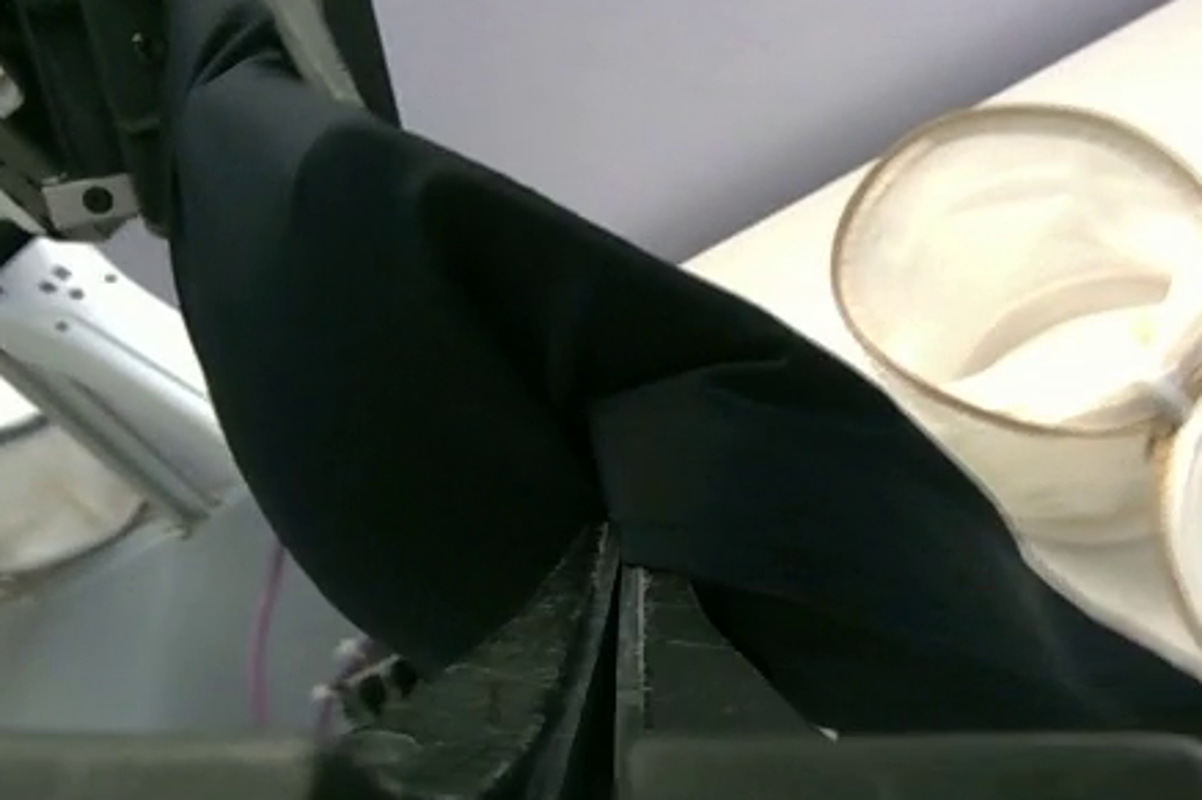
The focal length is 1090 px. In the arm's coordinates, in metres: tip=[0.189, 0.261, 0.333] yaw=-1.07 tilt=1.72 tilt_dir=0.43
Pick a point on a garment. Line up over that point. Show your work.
Garment: at (457, 375)
Where the gripper would land: (627, 543)
Offset right in the picture: about -0.010 m
Offset up in the picture: about 0.009 m
Picture right, in the arm's axes = (cos(yaw), sin(yaw)) = (cos(-1.07), sin(-1.07)) = (0.480, -0.877)
Picture up, in the arm's axes = (-sin(yaw), cos(yaw)) = (0.877, 0.480)
Move = offset right * picture right + offset up * picture up = -0.010 * (0.480, -0.877) + 0.009 * (0.877, 0.480) = (0.003, 0.013) m
New position = tip + move = (0.189, 0.261) + (0.003, 0.013) = (0.192, 0.274) m
Distance to move = sqrt(0.003^2 + 0.013^2) = 0.013 m
Lined up already (within 0.02 m)? 0.013 < 0.02, so yes
